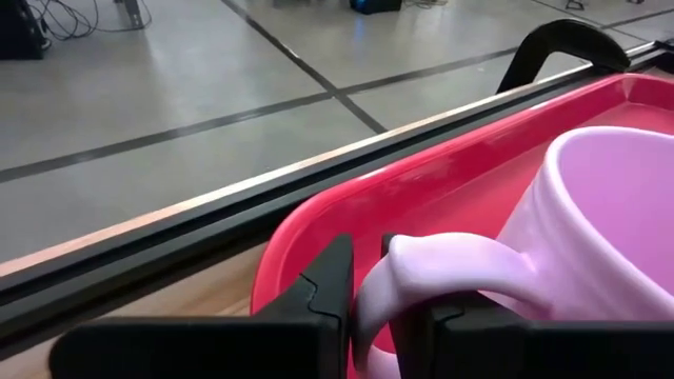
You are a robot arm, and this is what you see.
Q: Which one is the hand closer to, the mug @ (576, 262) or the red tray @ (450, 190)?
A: It's the mug that's closer.
